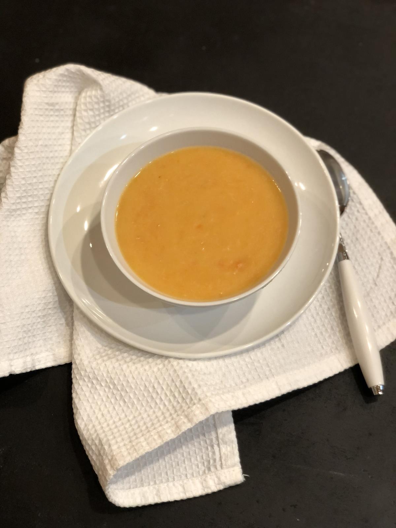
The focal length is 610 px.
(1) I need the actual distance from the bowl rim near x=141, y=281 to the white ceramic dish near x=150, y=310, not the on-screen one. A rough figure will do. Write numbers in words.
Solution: four centimetres
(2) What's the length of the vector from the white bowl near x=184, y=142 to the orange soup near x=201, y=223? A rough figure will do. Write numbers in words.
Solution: seven centimetres
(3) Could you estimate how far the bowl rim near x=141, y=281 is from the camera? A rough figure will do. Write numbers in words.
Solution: forty-seven centimetres
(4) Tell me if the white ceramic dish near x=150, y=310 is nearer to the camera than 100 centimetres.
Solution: yes
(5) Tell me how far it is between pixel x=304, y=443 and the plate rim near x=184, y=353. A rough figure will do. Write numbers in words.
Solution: thirteen centimetres
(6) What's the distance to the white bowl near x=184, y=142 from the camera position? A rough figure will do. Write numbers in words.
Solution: fifty centimetres
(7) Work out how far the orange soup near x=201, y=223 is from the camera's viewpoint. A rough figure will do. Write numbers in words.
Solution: forty-eight centimetres
